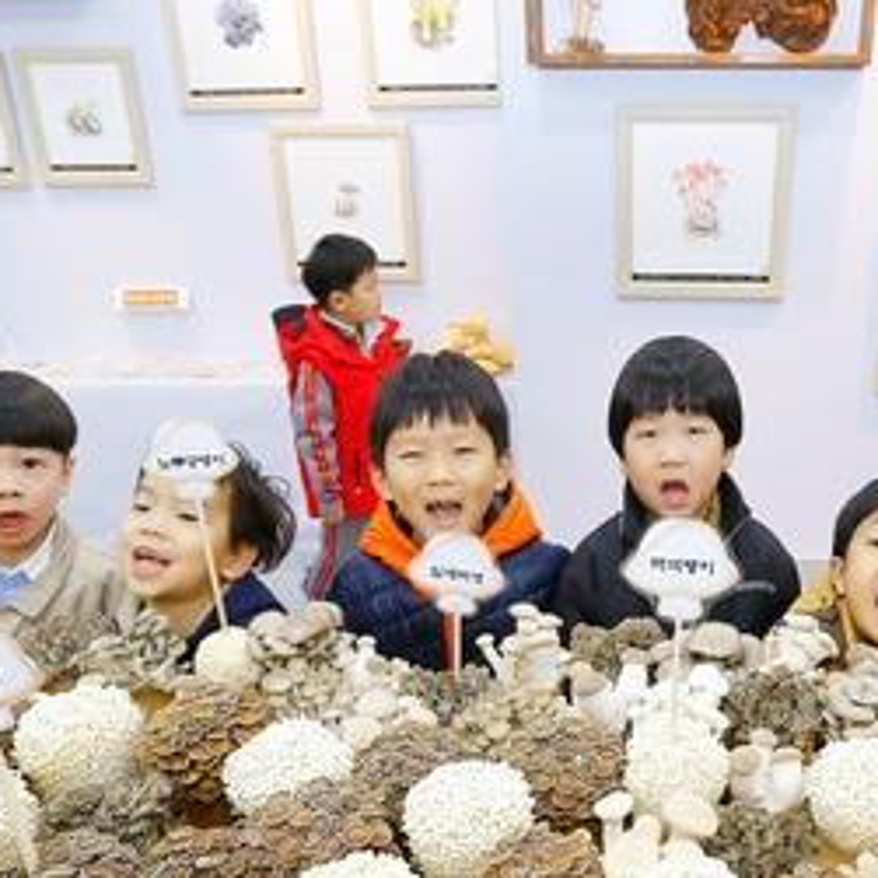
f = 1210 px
> i need the depth for the child at pixel (337,390)
a) 11.47 m
b) 2.98 m
c) 4.67 m
d) 7.32 m
b
